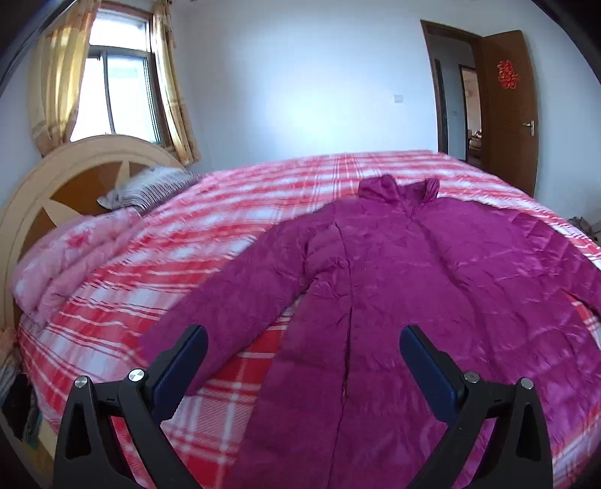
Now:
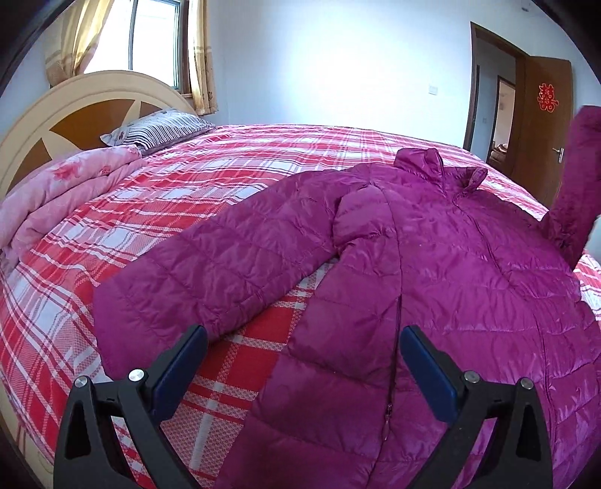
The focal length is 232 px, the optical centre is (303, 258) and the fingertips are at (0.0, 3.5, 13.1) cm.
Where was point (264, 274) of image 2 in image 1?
[258, 310]
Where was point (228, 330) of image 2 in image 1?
[238, 350]
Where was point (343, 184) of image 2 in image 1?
[311, 228]
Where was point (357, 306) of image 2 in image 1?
[321, 320]
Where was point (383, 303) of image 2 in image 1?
[338, 315]
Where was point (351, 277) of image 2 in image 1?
[316, 301]
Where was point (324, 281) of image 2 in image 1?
[298, 308]
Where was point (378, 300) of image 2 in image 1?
[335, 314]
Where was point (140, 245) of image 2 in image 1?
[164, 301]
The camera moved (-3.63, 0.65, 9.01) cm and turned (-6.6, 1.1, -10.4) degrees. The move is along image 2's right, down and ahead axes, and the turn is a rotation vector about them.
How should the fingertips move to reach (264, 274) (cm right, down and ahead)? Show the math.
Match in image 1: (258, 310)
Lens distortion: too large to triangulate
Estimated depth ~ 20.9 cm
Right of the camera = (x - centre x) * depth / focal length = (264 - 303) * 20.9 / 232 = -3.5 cm
Down from the camera = (y - centre y) * depth / focal length = (274 - 258) * 20.9 / 232 = 1.4 cm
From the fingertips = (right, down, depth) - fingertips = (-3.5, 1.4, 20.9) - (0.0, 3.5, 13.1) = (-3.5, -2.1, 7.8) cm
Between the fingers? no
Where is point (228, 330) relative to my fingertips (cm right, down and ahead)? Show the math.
Match in image 1: (238, 350)
Lens distortion: too large to triangulate
Estimated depth ~ 16.4 cm
Right of the camera ~ -5.7 cm
Down from the camera ~ 5.5 cm
From the fingertips = (right, down, depth) - fingertips = (-5.7, 5.5, 16.4) - (0.0, 3.5, 13.1) = (-5.7, 2.0, 3.3) cm
Between the fingers? no
